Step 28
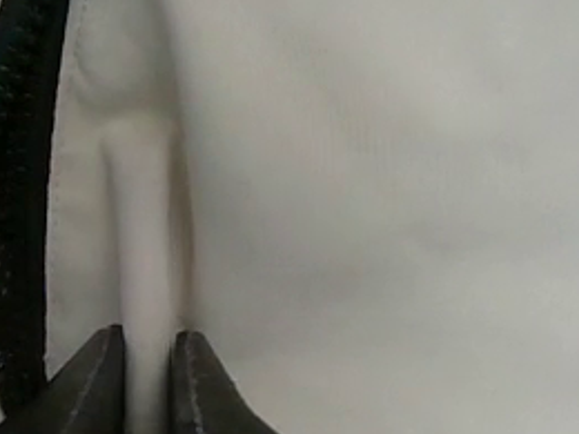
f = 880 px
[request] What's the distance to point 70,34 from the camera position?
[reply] 14.1 cm.
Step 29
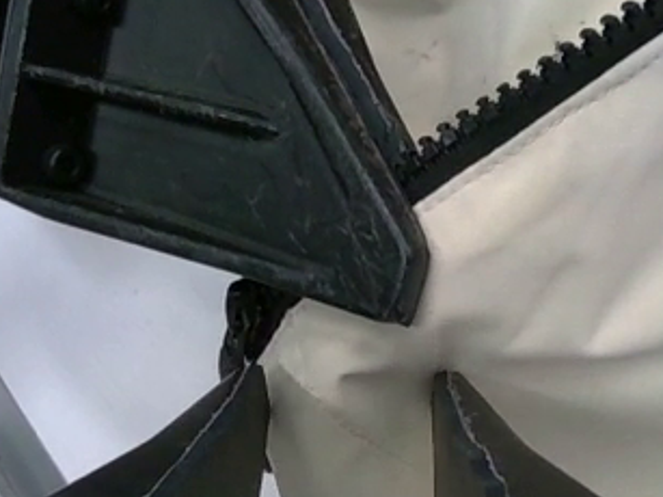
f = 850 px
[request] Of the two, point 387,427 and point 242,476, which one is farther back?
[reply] Point 387,427.
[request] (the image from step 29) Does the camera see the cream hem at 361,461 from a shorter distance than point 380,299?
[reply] No.
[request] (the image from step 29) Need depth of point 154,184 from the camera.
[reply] 14.6 cm.
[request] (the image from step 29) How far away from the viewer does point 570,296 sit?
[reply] 15.8 cm.
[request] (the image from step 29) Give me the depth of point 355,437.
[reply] 15.1 cm.
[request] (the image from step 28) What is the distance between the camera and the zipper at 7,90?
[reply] 14.0 cm.
